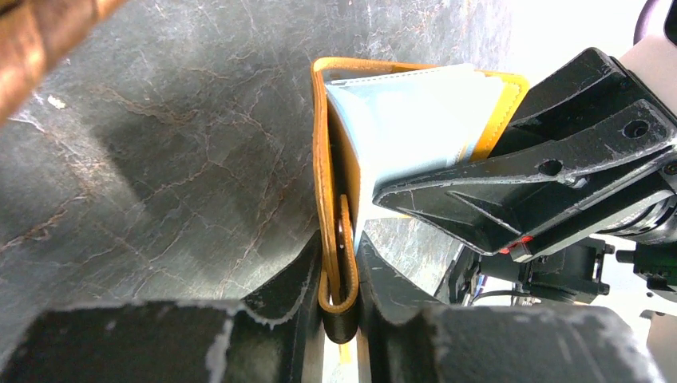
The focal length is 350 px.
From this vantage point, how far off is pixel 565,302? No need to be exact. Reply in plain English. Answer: It's roughly 404 mm from the lens.
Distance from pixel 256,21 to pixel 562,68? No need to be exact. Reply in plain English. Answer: Close to 145 mm.
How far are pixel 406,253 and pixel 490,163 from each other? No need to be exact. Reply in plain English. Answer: 153 mm
